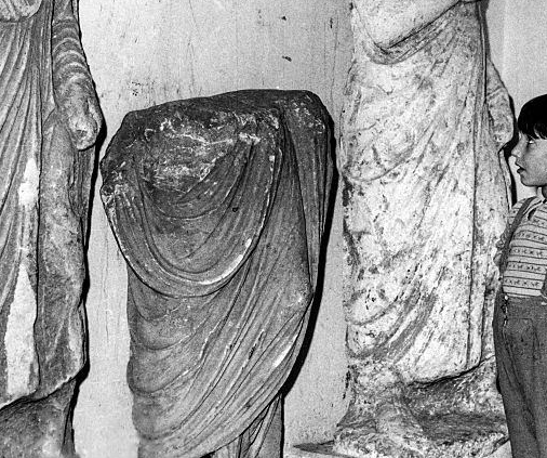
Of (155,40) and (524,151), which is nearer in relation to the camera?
(524,151)

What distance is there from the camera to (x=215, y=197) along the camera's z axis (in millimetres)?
4426

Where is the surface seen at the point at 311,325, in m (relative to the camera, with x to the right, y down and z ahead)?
(0.15, 0.38, 5.64)

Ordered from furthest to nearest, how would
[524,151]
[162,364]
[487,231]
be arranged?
[487,231] > [162,364] > [524,151]

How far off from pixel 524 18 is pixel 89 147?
2964mm

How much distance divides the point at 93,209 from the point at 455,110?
4.53 feet

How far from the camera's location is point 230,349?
4512 mm

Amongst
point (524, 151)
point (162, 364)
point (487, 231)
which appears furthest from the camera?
point (487, 231)

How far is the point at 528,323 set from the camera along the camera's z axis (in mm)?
3755

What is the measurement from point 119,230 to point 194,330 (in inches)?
15.5

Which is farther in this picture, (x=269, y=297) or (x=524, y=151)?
(x=269, y=297)

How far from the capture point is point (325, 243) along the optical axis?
5702 millimetres

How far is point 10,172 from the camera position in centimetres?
403

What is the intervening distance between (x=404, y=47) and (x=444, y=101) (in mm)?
246

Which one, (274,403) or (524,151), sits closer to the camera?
(524,151)

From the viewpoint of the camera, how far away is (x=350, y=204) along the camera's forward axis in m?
5.37

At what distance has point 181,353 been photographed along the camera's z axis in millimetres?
4490

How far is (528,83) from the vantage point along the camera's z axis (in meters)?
6.58

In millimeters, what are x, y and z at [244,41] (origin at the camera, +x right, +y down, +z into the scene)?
(-109, -709, 5403)

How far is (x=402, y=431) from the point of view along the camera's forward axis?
207 inches

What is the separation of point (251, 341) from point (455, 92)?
4.36ft

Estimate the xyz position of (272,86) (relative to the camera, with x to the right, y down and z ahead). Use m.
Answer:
(0.00, -0.55, 5.51)

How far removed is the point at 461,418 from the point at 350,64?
140 cm
